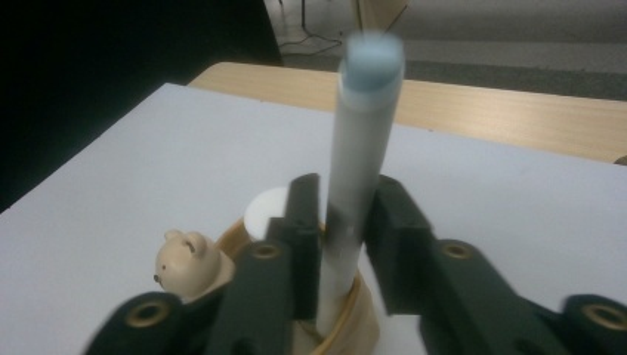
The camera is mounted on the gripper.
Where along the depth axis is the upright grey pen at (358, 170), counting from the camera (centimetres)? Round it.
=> 8
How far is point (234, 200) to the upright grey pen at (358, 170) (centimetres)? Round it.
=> 22
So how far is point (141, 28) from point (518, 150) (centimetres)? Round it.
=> 102
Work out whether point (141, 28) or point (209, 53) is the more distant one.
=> point (209, 53)
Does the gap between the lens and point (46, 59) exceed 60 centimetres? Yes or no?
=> Yes.
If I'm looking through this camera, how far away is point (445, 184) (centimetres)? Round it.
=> 24
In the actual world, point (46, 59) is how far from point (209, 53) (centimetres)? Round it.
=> 47
